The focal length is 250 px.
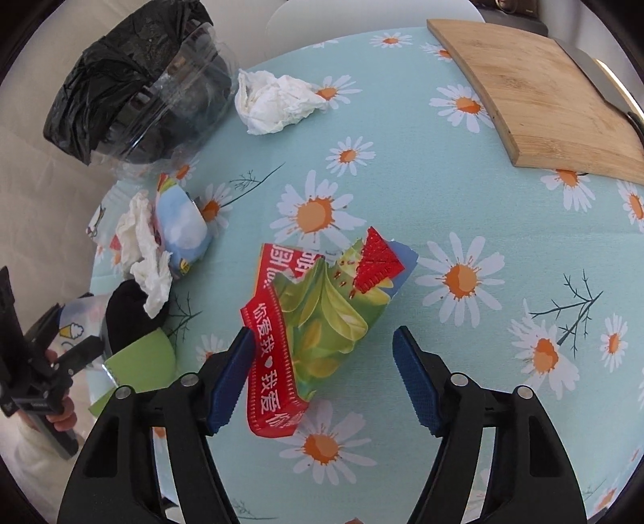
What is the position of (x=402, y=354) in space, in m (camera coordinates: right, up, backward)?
(0.036, -0.038, -0.100)

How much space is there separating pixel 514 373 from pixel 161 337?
0.25m

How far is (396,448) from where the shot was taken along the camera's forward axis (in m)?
0.11

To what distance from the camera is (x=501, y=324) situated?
11.0 centimetres

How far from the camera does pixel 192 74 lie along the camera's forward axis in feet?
0.55

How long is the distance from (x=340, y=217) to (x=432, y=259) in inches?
2.53

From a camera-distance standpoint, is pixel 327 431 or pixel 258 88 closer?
pixel 327 431

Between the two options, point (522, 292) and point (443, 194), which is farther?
point (443, 194)

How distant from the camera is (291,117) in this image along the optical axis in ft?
0.60

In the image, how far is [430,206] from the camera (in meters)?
0.14

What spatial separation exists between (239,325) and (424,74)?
27.4cm

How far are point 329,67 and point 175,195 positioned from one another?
21.2 centimetres

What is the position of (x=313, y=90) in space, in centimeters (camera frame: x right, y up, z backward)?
(-0.8, 18.1, -20.6)

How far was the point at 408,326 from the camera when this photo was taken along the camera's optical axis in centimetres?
12.9

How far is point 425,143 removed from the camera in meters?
0.15

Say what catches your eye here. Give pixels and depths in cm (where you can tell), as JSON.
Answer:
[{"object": "daisy-print cloth", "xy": [463, 226], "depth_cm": 13.0}, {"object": "wooden cutting board", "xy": [539, 93]}]

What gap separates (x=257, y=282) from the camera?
143mm

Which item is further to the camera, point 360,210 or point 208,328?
point 208,328
